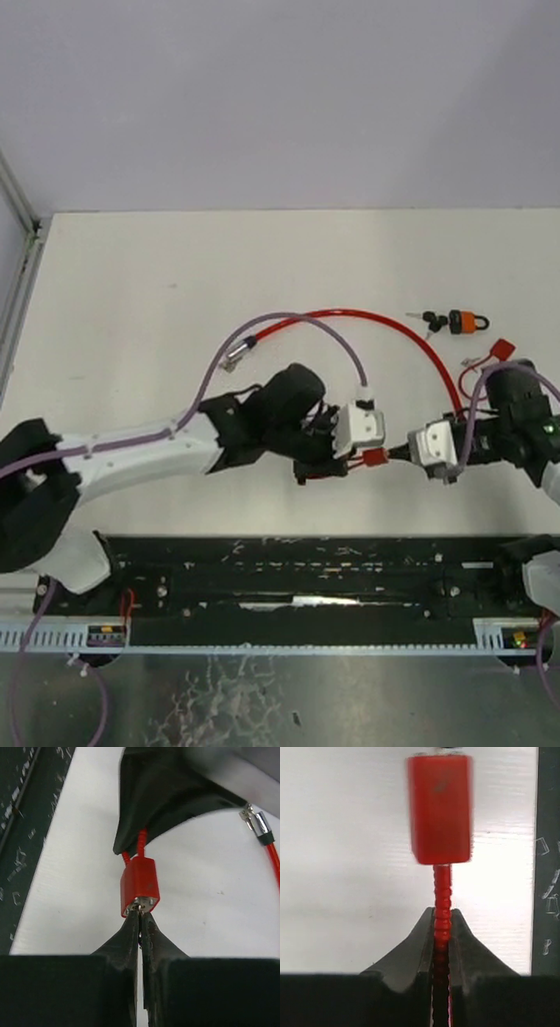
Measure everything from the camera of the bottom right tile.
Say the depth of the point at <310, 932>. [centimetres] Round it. Approx. 23 cm.
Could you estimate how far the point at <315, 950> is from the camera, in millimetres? Approx. 231 mm.
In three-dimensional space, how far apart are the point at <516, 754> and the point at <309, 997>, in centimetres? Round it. Approx. 23 cm.
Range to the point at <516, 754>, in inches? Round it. Approx. 9 in.
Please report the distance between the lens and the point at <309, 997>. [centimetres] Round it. Approx. 3 cm.
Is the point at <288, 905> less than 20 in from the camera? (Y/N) Y.
